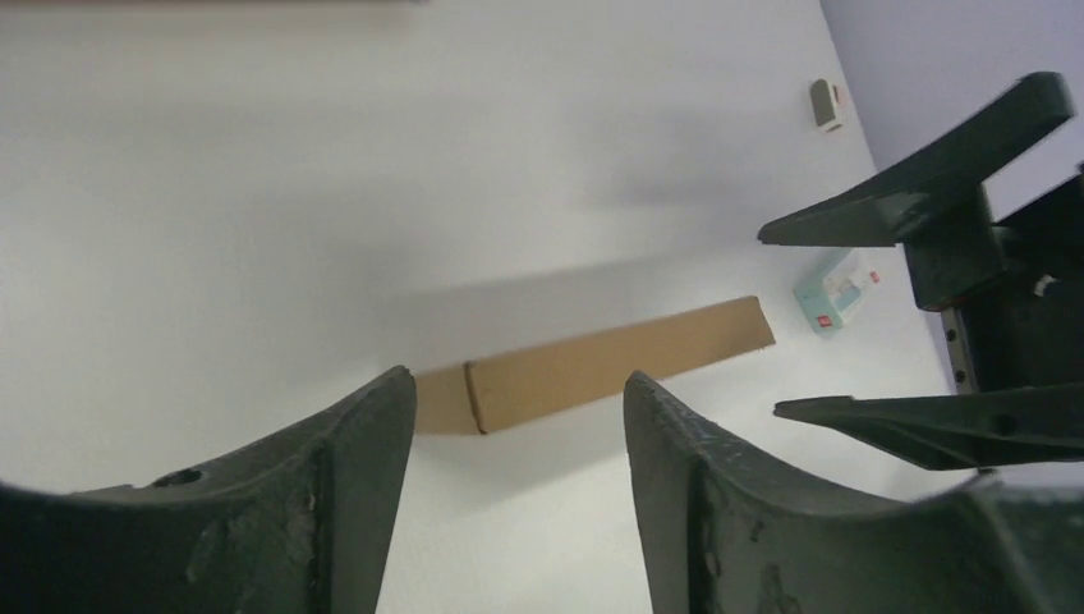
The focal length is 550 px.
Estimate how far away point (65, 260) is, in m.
0.27
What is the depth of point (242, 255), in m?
0.32
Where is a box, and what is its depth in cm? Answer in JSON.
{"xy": [483, 395], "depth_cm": 23.1}
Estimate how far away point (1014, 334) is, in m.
0.23
